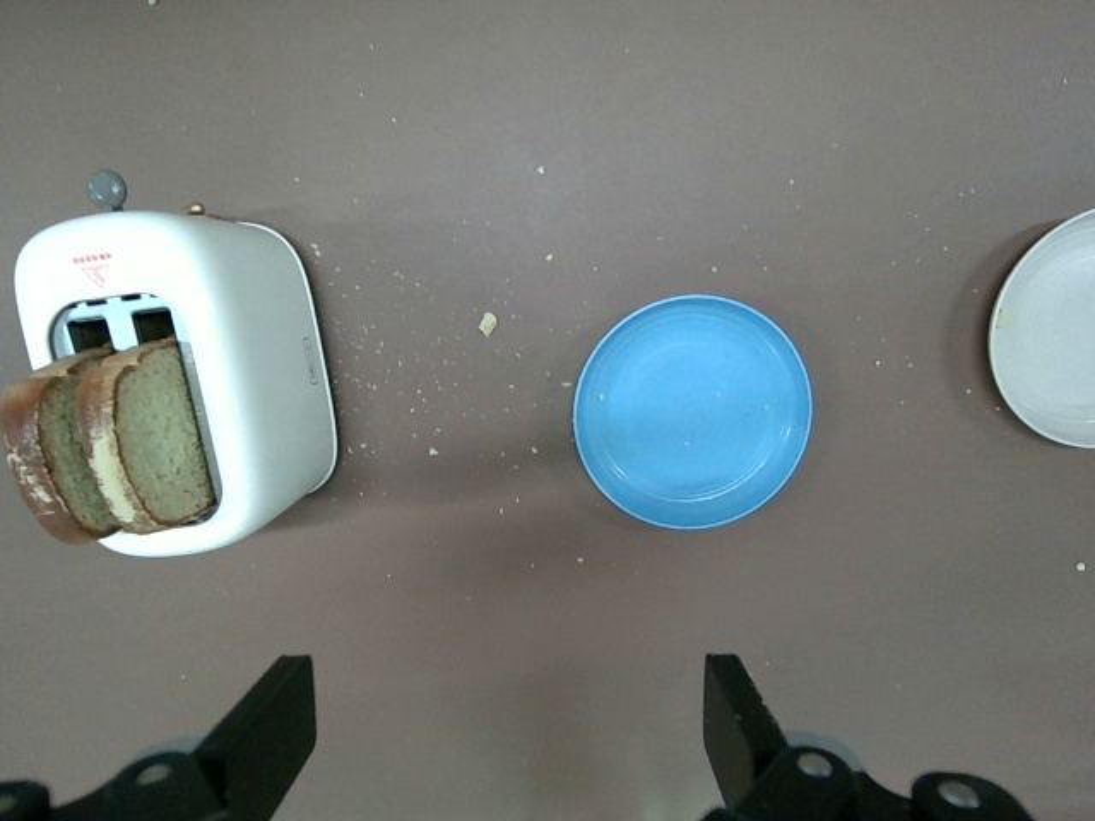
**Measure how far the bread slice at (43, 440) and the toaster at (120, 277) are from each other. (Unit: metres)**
Approximately 0.109m.

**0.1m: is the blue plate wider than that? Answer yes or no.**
Yes.

